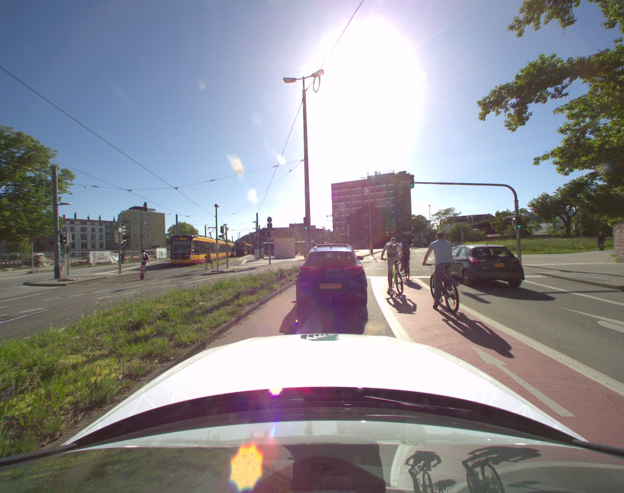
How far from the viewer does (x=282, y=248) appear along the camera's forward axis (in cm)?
3252

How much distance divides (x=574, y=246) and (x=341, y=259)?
3345 centimetres

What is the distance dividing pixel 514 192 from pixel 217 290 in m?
18.3

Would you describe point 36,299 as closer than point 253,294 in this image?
No

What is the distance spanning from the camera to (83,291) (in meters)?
9.87

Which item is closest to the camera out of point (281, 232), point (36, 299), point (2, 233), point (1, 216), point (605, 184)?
point (36, 299)

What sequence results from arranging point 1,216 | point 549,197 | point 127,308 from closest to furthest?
point 127,308 < point 1,216 < point 549,197

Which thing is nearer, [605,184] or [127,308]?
[127,308]

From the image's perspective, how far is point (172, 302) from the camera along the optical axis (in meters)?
5.58

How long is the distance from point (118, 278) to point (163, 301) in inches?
501

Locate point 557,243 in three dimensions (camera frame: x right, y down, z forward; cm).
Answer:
(2827, -23, 2732)

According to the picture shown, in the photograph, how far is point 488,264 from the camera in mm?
8010

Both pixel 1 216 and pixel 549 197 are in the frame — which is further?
pixel 549 197

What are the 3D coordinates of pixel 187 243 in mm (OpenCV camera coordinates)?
(-13764, -151, 24862)

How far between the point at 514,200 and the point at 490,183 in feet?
6.28

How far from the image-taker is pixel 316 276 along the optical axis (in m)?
5.52

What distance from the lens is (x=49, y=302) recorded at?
307 inches

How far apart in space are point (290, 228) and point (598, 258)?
61378 mm

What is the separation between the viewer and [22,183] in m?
33.1

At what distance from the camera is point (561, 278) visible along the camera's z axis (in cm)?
978

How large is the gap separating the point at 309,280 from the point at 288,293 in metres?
2.34

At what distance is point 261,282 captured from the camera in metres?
8.35

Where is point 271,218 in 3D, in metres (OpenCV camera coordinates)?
(-4.38, -2.52, 22.73)
